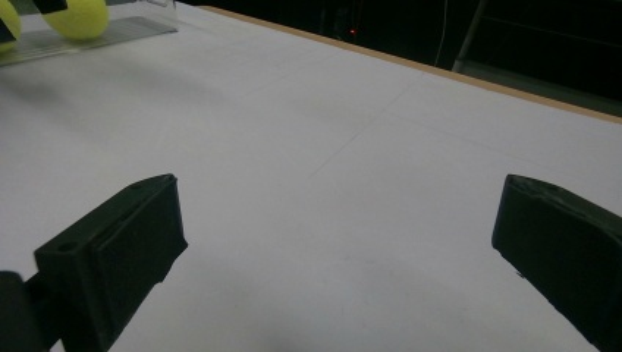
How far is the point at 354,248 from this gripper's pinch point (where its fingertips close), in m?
0.073

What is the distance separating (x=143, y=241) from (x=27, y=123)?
24.7cm

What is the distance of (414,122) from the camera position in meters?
0.298

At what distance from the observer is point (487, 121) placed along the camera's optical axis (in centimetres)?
31.6

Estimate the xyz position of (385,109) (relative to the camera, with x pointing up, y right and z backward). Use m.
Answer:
(0.065, 0.073, -0.314)

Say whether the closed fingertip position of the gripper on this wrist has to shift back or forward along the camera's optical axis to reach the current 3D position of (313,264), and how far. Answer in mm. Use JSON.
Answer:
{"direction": "forward", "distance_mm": 52}

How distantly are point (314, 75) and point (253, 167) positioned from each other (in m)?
0.185

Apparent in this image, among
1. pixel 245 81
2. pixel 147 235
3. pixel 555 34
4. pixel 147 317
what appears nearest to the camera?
pixel 147 235

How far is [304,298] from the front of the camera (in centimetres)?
14.9

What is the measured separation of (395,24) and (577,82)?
0.751 meters

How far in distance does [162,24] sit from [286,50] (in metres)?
0.182

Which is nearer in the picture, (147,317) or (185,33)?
(147,317)

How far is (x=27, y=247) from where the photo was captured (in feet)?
0.511

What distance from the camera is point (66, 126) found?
0.785 feet

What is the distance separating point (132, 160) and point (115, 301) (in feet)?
0.585

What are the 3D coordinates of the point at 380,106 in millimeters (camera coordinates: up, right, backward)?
(69, 70, -319)

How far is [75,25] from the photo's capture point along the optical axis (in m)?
0.356

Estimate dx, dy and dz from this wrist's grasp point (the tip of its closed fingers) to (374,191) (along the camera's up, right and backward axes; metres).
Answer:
(-0.004, 0.034, -0.102)

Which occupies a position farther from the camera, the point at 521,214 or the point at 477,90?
the point at 477,90

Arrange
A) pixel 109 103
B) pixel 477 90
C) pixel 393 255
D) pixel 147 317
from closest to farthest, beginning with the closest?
pixel 147 317
pixel 393 255
pixel 109 103
pixel 477 90

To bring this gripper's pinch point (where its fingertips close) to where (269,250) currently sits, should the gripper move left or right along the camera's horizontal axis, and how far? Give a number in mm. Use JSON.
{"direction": "left", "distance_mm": 31}

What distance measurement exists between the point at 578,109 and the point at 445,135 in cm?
21.4

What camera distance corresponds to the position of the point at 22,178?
19.2 centimetres

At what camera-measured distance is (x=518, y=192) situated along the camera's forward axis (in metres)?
0.081

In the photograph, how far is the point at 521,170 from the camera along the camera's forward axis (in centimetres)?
25.2

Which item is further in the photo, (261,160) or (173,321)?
(261,160)

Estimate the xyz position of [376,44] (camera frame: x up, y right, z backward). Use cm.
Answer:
(60.5, 30.4, -146.9)
